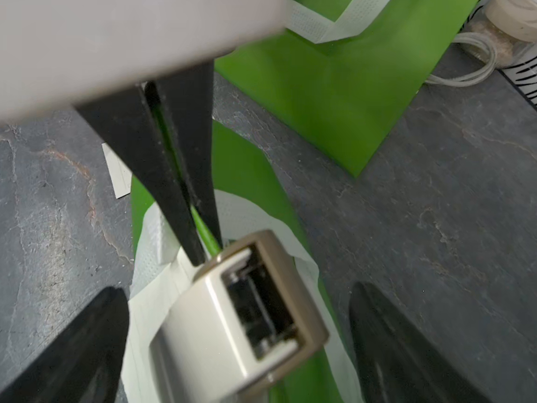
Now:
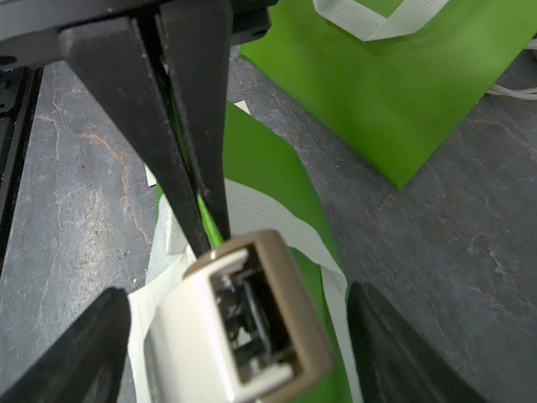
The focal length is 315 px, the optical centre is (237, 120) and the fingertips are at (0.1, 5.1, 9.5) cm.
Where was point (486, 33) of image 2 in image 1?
[420, 31]
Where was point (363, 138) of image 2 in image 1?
[321, 132]
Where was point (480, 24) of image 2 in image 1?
[414, 24]
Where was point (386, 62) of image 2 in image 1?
[336, 61]
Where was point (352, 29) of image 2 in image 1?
[304, 33]
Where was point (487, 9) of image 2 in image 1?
[418, 10]
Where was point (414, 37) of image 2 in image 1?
[359, 38]
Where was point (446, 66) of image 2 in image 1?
[389, 61]
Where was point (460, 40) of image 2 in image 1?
[398, 38]
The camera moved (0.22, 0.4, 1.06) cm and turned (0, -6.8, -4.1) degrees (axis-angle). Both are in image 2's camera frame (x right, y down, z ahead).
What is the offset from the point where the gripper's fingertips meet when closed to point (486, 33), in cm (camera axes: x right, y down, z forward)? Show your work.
Same point in image 1: (420, 31)
Lens distortion: small
Without the rotation = (420, 31) rotated by (0, 6.8, 4.1) degrees = (481, 39)
Disparity in y = 39 - 33 = 6 px, too small to triangulate
Depth by eye: about 23.7 cm
Right of the camera: about 18.8 cm
Down from the camera: about -6.1 cm
From the fingertips = (right, down, depth) - fingertips = (18.8, -6.1, 23.7) - (0.1, 5.1, 9.5) = (18.7, -11.2, 14.2) cm
Between the fingers? no
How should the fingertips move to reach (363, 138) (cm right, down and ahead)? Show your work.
Same point in image 1: (321, 132)
Lens distortion: small
Without the rotation = (321, 132) rotated by (0, 6.8, 4.1) degrees = (361, 140)
Disparity in x = 361 - 363 = -2 px, too small to triangulate
Depth by eye: about 31.9 cm
Right of the camera = (x - centre x) * depth / focal length = (363 - 237) * 31.9 / 315 = 12.8 cm
Down from the camera = (y - centre y) * depth / focal length = (138 - 120) * 31.9 / 315 = 1.8 cm
From the fingertips = (right, down, depth) - fingertips = (12.8, 1.8, 31.9) - (0.1, 5.1, 9.5) = (12.7, -3.3, 22.4) cm
Between the fingers? no
